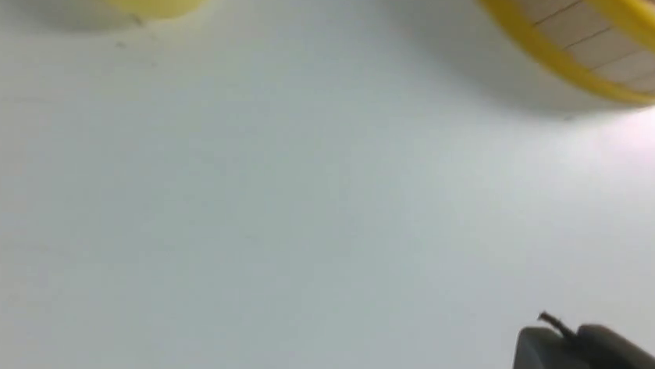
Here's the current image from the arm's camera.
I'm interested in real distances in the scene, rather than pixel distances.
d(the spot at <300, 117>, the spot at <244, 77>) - 0.03 m
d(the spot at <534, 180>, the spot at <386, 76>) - 0.09 m
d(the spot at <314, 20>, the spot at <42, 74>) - 0.12 m
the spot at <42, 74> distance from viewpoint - 0.27 m
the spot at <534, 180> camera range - 0.35 m
